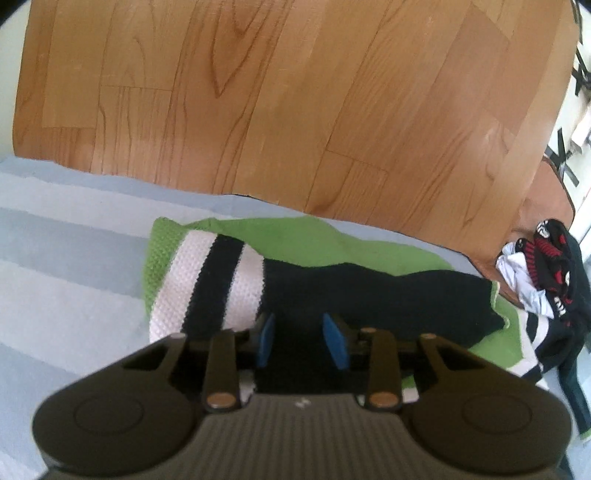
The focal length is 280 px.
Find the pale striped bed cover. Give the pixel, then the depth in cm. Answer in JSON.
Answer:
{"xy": [67, 266], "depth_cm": 13.2}

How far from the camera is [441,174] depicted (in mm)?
299

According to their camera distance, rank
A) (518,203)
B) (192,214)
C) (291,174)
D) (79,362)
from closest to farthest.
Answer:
(79,362)
(192,214)
(291,174)
(518,203)

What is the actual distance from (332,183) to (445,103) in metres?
0.163

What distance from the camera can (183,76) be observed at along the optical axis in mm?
197

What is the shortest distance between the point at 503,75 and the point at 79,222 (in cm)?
46.8

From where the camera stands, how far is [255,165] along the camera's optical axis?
26.4 centimetres

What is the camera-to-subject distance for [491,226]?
358 millimetres

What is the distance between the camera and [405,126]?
0.257 m

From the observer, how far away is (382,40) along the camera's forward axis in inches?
7.76

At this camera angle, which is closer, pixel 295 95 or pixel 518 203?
pixel 295 95

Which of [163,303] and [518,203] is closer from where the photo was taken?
[163,303]

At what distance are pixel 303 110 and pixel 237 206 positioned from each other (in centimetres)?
11.2

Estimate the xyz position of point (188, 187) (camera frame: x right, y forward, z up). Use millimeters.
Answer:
(-116, 263, 67)

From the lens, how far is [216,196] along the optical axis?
26.3 centimetres

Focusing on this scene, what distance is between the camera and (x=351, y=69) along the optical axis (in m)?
0.216

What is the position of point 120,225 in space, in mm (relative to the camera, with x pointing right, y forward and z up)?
(-136, 176, 21)

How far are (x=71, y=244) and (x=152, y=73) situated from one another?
6.59 inches

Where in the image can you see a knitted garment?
(369, 292)
